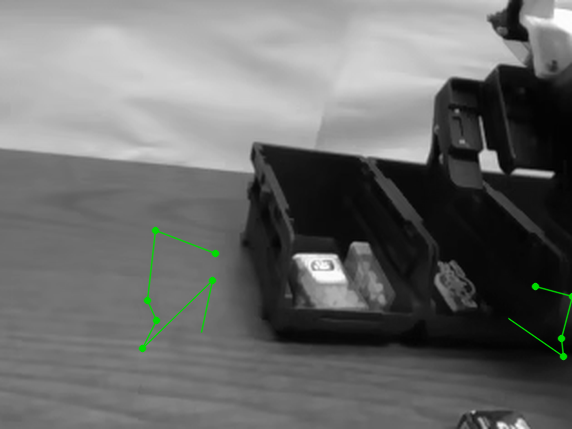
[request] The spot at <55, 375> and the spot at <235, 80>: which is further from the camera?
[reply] spot at <235, 80>
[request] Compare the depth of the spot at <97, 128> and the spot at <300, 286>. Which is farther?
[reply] spot at <97, 128>
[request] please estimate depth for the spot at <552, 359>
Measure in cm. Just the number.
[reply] 44.8
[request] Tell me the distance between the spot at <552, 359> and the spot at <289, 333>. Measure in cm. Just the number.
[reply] 20.3
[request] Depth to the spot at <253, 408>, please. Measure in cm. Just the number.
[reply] 33.7
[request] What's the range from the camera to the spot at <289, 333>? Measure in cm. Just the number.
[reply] 40.6
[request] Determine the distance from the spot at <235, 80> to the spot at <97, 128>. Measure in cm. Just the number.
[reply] 14.4
